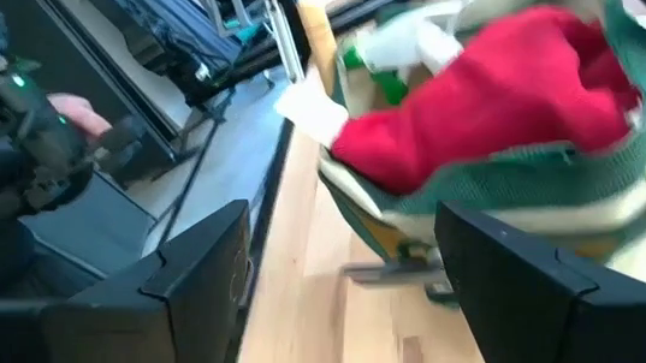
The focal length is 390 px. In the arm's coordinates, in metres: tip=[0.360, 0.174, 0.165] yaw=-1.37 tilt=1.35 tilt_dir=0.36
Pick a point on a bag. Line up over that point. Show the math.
Bag: at (592, 201)
Spot straight below the gripper: below the image
Error right in the image ~ 0.064 m
Error up in the image ~ 0.021 m
Image right, in the arm's axes = (cos(yaw), sin(yaw)) = (cos(-1.37), sin(-1.37)) = (0.199, -0.980)
Image up, in the arm's axes = (-sin(yaw), cos(yaw)) = (0.980, 0.199)
Move = error right * image right + error up * image up = 0.064 * (0.199, -0.980) + 0.021 * (0.980, 0.199) = (0.033, -0.059) m
Target = tip + move = (0.360, 0.174) + (0.033, -0.059) = (0.393, 0.115) m
Distance to move = sqrt(0.033**2 + (-0.059)**2) = 0.068 m
Lined up already (within 0.02 m)? 0.068 >= 0.02, so no
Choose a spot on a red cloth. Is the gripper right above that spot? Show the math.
Red cloth: at (534, 88)
Spot straight below the gripper: below the image
Error right in the image ~ 0.066 m
Error up in the image ~ 0.051 m
Image right, in the arm's axes = (cos(yaw), sin(yaw)) = (cos(-1.37), sin(-1.37)) = (0.199, -0.980)
Image up, in the arm's axes = (-sin(yaw), cos(yaw)) = (0.980, 0.199)
Move = error right * image right + error up * image up = 0.066 * (0.199, -0.980) + 0.051 * (0.980, 0.199) = (0.063, -0.055) m
Target = tip + move = (0.360, 0.174) + (0.063, -0.055) = (0.423, 0.119) m
Distance to move = sqrt(0.063**2 + (-0.055)**2) = 0.084 m
Lined up (within 0.02 m)? 0.084 >= 0.02, so no
